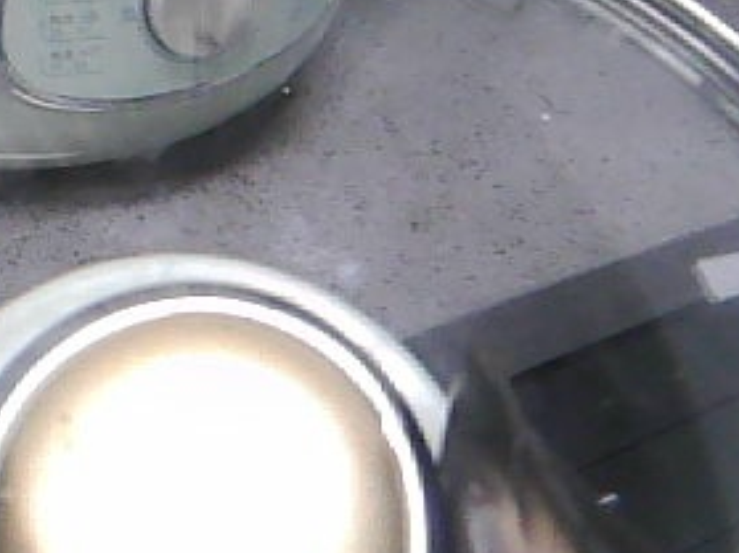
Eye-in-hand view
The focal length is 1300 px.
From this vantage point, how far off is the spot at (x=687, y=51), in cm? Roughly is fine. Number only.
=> 19
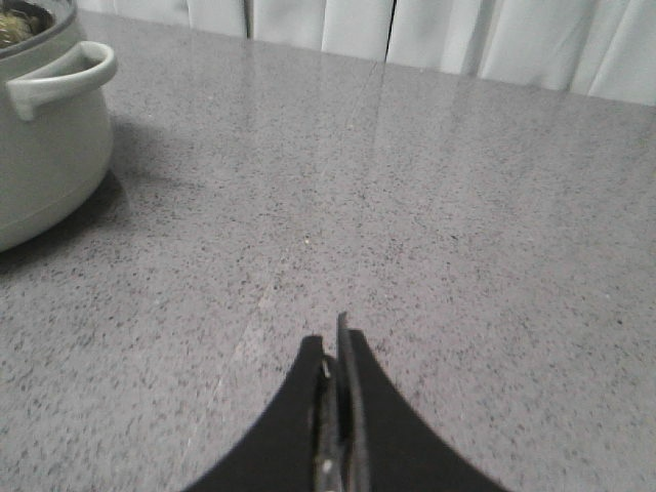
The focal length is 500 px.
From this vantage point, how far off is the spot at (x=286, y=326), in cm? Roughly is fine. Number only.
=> 32
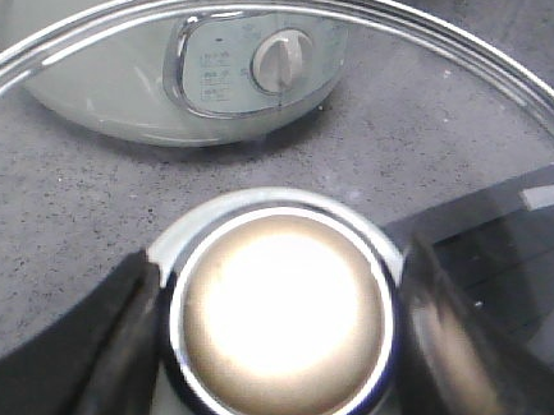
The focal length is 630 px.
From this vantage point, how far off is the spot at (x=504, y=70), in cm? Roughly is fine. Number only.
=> 19
